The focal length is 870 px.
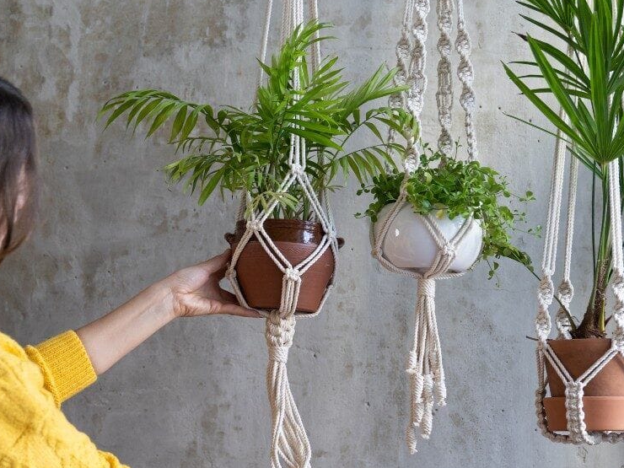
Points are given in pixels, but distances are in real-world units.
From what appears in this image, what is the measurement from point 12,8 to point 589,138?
1.52 metres

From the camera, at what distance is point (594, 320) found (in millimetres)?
1756

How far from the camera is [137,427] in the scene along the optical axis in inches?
87.6

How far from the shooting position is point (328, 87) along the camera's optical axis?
162cm

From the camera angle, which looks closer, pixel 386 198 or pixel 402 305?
pixel 386 198

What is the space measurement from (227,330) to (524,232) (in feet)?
2.75

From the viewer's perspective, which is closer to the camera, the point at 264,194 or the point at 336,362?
the point at 264,194

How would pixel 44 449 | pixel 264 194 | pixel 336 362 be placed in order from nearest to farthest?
pixel 44 449, pixel 264 194, pixel 336 362

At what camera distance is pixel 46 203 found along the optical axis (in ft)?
7.43

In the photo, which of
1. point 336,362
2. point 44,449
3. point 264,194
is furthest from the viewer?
point 336,362

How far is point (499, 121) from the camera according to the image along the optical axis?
239cm

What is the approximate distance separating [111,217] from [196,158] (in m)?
0.66

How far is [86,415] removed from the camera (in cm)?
221

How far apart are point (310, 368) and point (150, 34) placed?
98 centimetres

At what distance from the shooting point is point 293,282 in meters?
1.60

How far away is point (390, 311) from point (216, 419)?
54cm

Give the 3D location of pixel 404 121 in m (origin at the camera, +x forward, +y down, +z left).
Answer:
(1.65, -0.21, -0.17)

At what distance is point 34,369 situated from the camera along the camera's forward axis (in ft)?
3.94

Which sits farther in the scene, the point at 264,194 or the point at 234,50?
the point at 234,50

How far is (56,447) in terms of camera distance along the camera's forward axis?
1.15 metres

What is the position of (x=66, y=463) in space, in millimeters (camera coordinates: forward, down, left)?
(1161, 310, 332)

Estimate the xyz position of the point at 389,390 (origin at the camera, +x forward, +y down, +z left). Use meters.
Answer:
(2.28, 0.41, -0.20)

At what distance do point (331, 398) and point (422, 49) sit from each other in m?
0.97
